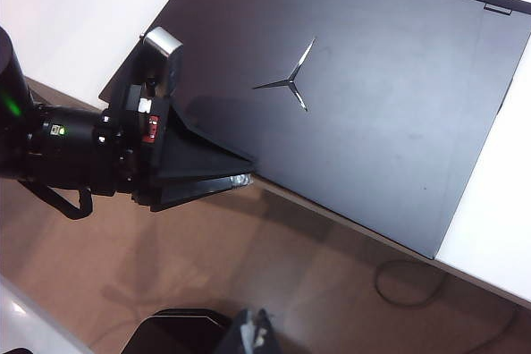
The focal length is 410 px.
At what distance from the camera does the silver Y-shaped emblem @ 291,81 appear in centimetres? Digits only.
40
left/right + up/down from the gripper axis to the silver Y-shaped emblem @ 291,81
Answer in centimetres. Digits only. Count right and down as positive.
[1, 7]
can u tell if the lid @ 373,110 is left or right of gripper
right
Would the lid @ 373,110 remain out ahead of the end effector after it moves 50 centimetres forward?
No
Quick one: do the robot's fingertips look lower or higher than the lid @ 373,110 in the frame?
Lower
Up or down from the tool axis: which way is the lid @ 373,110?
down
